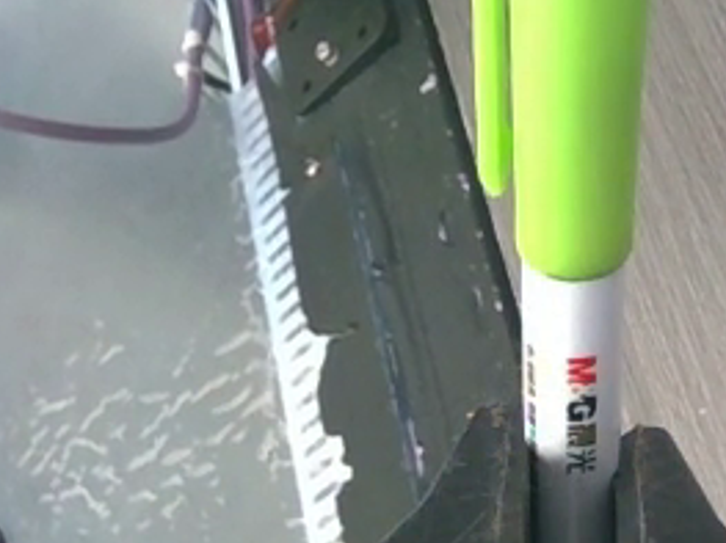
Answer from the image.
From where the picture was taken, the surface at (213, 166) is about 0.623 m away.
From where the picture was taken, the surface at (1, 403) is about 0.740 m away.
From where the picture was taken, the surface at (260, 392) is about 0.543 m away.
